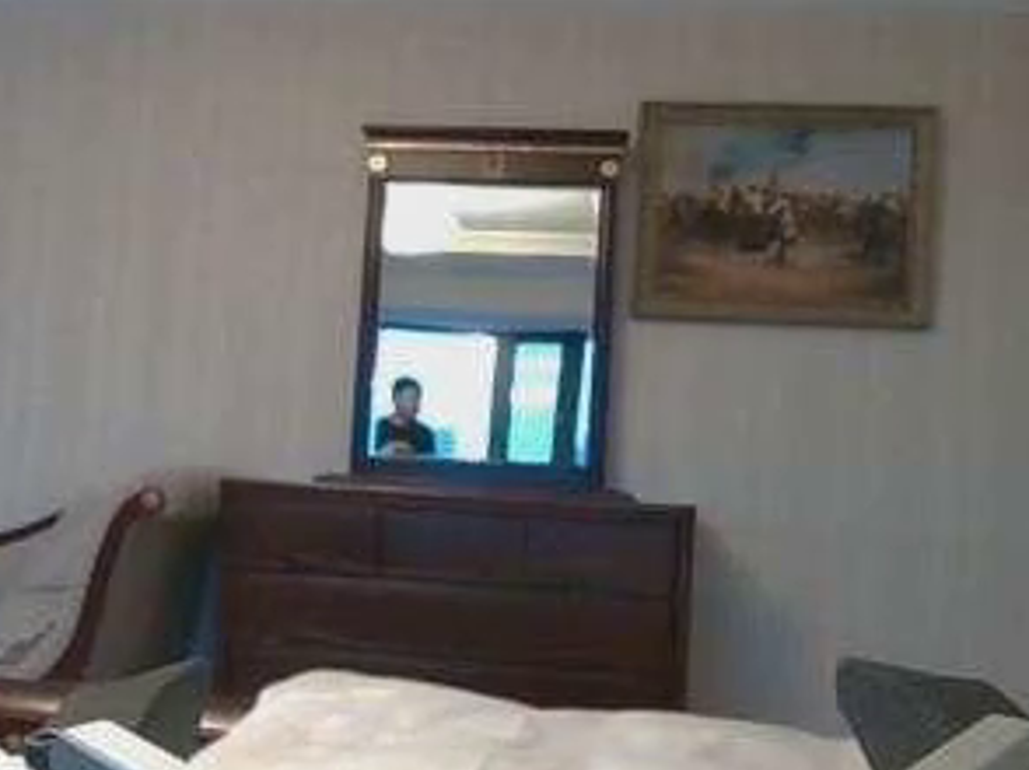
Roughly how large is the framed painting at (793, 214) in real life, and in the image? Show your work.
Physical size ≈ 77.0 cm
Opposite edges: (643, 210), (934, 218)
Apparent size = √((934 - 643)² + (218 - 210)²) = 291 px
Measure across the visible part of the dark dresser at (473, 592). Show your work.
Physical size ≈ 111.6 cm
Opposite edges: (222, 590), (687, 595)
Apparent size = √((687 - 222)² + (595 - 590)²) = 465 px
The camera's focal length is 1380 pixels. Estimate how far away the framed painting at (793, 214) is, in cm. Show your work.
Depth = focal length × physical size / apparent size = 1380 × 77.0 / 291 = 365.2 cm
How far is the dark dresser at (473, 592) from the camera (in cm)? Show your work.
Depth = focal length × physical size / apparent size = 1380 × 111.6 / 465 = 331.2 cm
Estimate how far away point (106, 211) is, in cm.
398.0
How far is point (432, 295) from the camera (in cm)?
380.2
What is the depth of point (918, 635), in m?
3.571
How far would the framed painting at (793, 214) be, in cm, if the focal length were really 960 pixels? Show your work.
Depth = focal length × physical size / apparent size = 960 × 77.0 / 291 = 254.0 cm
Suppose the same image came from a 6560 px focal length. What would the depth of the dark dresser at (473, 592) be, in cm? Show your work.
Depth = focal length × physical size / apparent size = 6560 × 111.6 / 465 = 1574.4 cm
